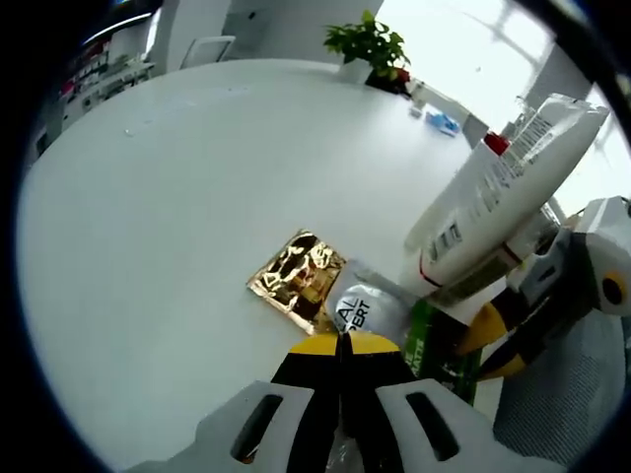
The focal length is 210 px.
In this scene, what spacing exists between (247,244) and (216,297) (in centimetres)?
4.4

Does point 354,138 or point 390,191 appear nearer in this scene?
point 390,191

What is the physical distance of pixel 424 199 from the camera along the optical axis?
10.10 inches

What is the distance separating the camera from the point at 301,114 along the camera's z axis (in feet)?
0.996

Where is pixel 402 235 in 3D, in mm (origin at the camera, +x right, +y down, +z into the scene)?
(65, -8, 198)

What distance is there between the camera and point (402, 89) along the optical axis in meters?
1.005

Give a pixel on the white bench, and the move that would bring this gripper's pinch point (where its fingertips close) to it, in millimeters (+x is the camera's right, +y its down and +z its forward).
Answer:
[168, 197], offset (-145, -90, 12)

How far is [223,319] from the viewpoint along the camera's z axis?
10.5cm

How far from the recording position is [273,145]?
0.222m

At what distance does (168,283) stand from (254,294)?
2.46 inches

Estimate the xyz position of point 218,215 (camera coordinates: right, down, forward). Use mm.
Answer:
(-92, -22, 145)

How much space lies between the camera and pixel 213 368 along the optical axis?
8.7cm

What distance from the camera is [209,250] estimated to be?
0.127 meters

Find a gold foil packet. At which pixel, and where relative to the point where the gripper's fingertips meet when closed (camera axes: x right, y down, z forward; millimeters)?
(296,280), offset (-24, -26, 11)

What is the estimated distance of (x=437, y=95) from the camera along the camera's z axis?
150.4 cm

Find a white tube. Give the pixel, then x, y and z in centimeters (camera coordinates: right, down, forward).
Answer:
(498,182), at (8.5, -3.1, 8.2)

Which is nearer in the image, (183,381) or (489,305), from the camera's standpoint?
(183,381)

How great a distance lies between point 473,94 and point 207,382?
2.488m

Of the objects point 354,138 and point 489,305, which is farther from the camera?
point 354,138

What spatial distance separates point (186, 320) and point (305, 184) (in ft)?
0.511
